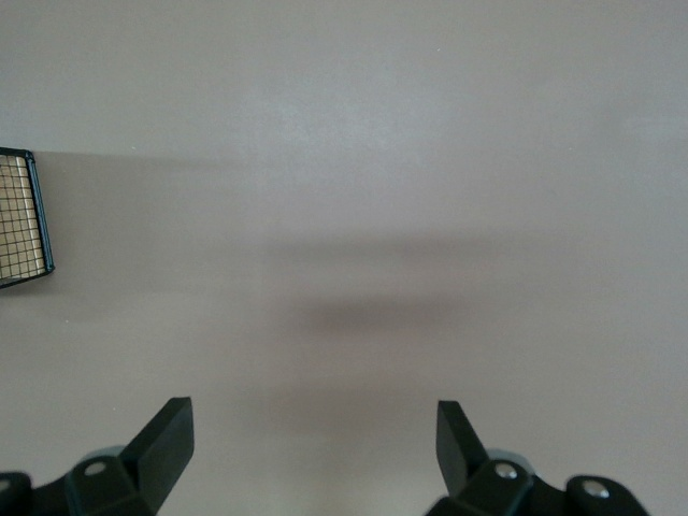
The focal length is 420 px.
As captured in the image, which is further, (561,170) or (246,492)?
(246,492)

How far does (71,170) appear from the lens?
522 mm

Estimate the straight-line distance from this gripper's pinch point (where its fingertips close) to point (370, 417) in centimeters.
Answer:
44.4

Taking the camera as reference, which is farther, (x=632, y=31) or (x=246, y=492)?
(x=246, y=492)

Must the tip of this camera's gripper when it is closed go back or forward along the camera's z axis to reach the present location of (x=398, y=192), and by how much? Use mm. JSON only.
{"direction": "forward", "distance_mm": 355}

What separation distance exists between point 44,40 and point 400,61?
1.398ft

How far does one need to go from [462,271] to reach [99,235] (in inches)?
18.63

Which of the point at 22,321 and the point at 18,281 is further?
the point at 22,321

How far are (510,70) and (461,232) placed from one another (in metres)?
0.200

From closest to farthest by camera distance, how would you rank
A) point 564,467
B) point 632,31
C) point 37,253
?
point 632,31 → point 37,253 → point 564,467

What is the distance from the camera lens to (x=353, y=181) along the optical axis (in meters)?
0.517

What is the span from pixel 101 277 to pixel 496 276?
518 millimetres

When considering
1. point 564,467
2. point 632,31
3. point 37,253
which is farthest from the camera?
point 564,467

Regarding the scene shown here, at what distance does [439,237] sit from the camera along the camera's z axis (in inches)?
20.78

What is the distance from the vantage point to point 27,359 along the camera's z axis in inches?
22.43

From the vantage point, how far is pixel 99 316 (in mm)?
557

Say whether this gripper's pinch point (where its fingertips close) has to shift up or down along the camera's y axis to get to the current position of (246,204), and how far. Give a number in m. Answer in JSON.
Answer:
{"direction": "up", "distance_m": 0.129}

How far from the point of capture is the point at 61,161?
20.48 inches

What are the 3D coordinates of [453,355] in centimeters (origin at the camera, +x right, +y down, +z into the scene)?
(14.2, 12.8, 55.7)

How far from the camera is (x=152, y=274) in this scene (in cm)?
54.5

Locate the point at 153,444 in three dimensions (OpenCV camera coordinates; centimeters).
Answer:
(-5.6, 5.3, 11.8)

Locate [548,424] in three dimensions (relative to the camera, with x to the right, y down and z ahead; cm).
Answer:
(28.0, 22.8, 57.3)

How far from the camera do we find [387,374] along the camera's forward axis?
564 millimetres

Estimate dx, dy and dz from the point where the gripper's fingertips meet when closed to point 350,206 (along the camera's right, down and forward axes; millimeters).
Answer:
(16, -126, 359)

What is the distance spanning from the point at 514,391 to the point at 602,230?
24.1cm

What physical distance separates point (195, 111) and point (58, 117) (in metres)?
0.172

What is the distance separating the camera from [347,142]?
50.9cm
